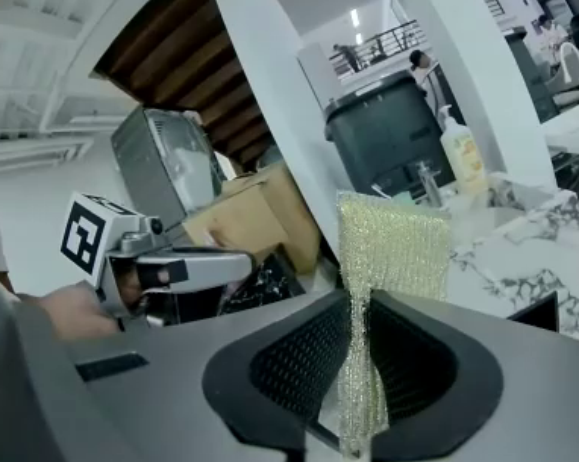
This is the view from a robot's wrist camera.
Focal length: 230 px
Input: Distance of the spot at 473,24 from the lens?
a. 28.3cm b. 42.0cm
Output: b. 42.0cm
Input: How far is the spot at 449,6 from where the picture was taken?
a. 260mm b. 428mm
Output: b. 428mm
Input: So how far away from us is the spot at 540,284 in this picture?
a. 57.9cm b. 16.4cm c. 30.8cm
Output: c. 30.8cm
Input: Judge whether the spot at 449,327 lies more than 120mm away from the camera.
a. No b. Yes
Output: a. No
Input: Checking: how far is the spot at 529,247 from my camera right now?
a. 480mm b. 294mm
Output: b. 294mm
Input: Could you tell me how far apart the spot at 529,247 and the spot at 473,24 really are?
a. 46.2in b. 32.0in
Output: b. 32.0in
